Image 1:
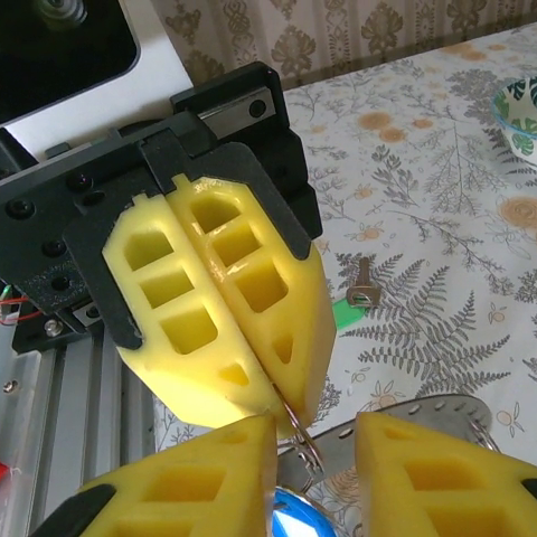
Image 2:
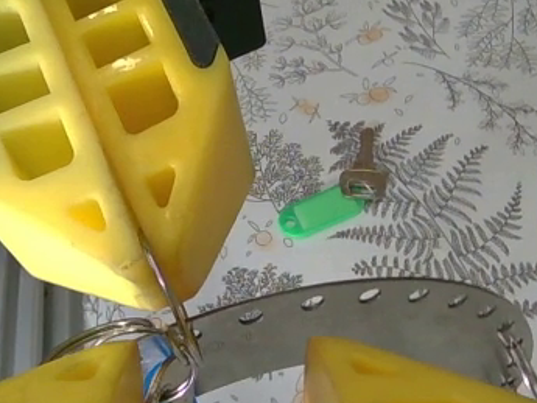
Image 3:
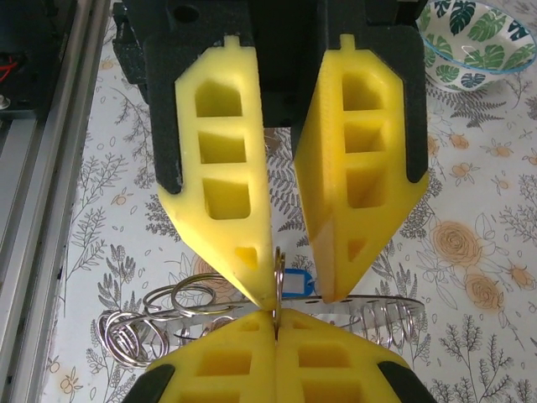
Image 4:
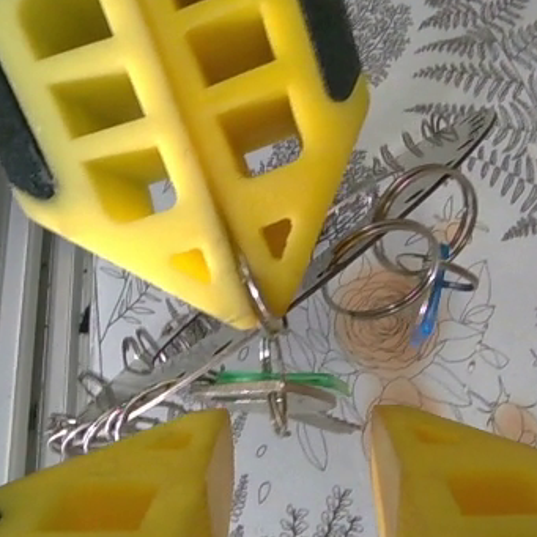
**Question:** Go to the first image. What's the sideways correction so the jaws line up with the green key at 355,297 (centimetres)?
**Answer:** It's 3.3 cm to the right.

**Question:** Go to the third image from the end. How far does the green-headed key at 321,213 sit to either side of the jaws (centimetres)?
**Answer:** About 5.7 cm to the right.

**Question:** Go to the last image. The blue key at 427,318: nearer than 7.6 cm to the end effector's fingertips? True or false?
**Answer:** false

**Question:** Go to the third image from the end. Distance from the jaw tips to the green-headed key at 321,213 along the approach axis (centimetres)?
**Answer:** About 20.8 cm, forward only.

